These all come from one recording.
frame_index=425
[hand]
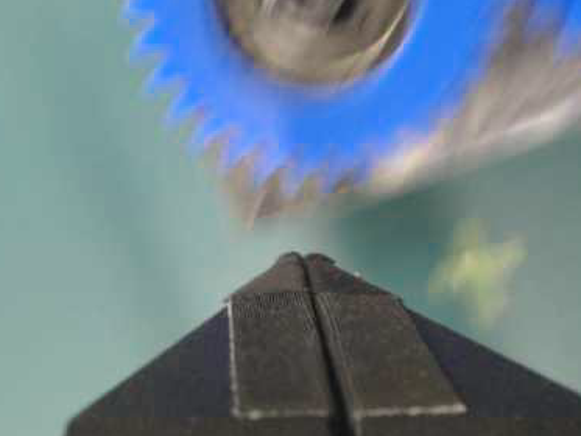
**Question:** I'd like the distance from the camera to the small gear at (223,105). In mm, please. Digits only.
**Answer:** 173

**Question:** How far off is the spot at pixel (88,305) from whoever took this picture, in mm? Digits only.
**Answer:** 275

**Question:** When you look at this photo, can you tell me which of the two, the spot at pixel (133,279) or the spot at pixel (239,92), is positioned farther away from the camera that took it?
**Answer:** spot at pixel (133,279)

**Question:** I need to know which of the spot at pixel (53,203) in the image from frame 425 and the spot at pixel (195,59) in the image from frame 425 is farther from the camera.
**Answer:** spot at pixel (53,203) in the image from frame 425

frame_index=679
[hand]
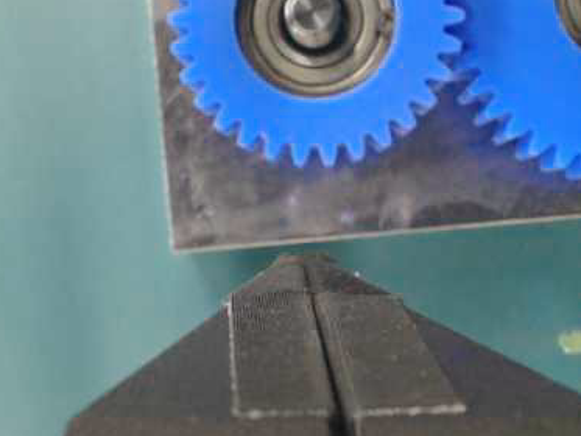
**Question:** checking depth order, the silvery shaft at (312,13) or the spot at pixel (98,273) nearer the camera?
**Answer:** silvery shaft at (312,13)

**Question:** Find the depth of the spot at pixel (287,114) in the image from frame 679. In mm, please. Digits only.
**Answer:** 214

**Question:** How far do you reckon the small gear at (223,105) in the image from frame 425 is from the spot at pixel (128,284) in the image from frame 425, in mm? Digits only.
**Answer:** 111

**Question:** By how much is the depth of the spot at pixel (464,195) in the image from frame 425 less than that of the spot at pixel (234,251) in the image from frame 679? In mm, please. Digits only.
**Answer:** 39

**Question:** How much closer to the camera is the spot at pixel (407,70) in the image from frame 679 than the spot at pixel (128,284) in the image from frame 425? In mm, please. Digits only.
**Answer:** 58

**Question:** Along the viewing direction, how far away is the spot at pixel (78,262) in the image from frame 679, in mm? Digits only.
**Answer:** 292

